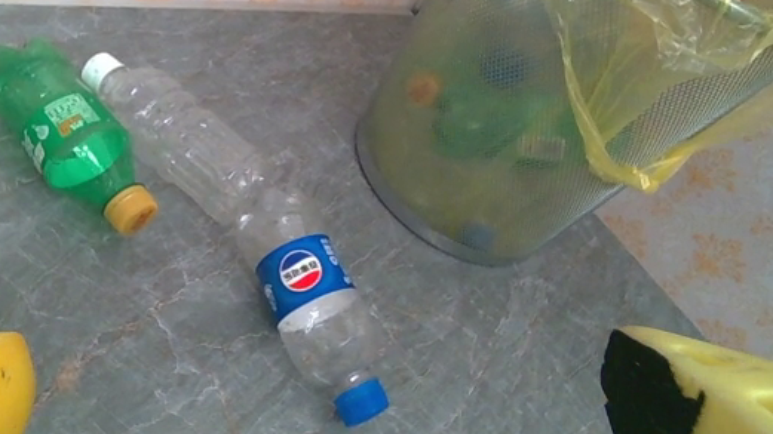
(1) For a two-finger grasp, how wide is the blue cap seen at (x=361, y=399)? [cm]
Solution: Roughly 2.0 centimeters.
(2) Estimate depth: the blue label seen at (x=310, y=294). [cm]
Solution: I'd say 36.0 centimeters.
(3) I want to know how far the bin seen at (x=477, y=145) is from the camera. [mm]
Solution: I'd say 438 millimeters.
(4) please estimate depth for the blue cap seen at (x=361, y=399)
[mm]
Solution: Estimated at 342 millimeters.
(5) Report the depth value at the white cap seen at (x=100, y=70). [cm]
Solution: I'd estimate 44.1 centimeters.
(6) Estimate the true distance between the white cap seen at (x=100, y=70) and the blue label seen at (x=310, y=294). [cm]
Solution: About 23.2 centimeters apart.
